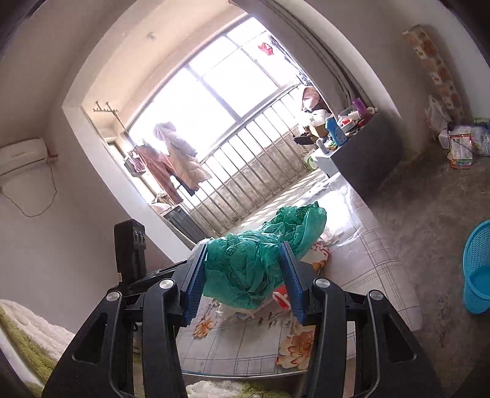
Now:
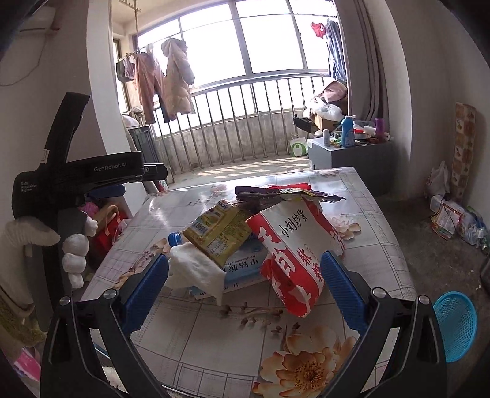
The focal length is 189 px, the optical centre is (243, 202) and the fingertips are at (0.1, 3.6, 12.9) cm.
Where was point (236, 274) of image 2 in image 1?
[263, 297]
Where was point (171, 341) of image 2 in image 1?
[231, 349]
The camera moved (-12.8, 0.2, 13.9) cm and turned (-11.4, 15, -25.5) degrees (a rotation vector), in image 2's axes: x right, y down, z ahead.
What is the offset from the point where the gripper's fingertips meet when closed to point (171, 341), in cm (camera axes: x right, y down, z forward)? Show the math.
In image 1: (231, 349)
Lens distortion: too large to triangulate
Depth by eye ≈ 19.1 cm
Right of the camera ≈ -9.8 cm
Down from the camera ≈ 19.0 cm
From the fingertips = (right, down, depth) − fingertips = (-9.8, 19.0, 19.1) − (0.1, 3.6, 12.9) = (-9.9, 15.4, 6.2) cm
Between the fingers? no
